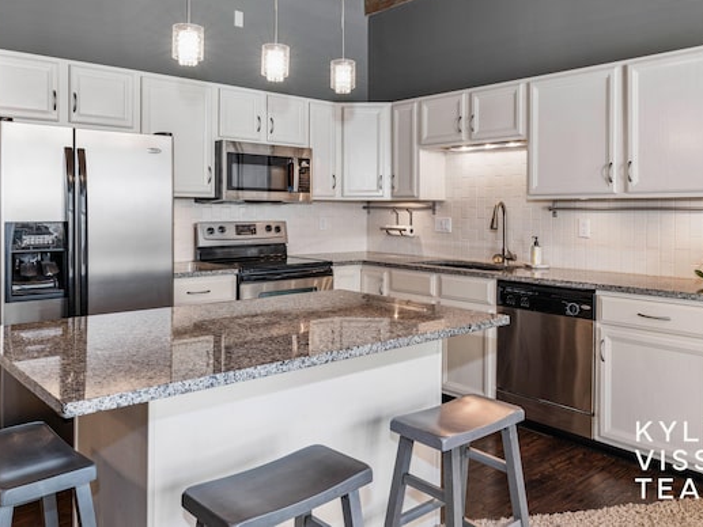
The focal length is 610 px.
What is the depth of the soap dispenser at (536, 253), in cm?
398.4
